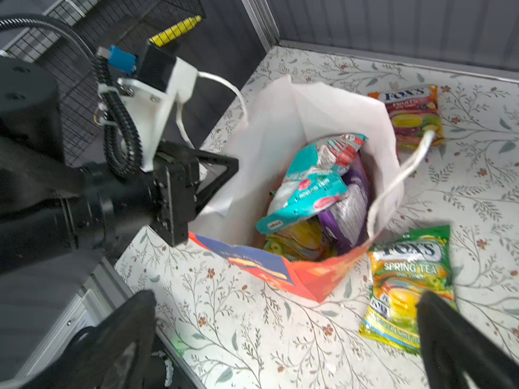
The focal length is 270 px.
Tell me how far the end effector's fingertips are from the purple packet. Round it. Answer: 0.22 metres
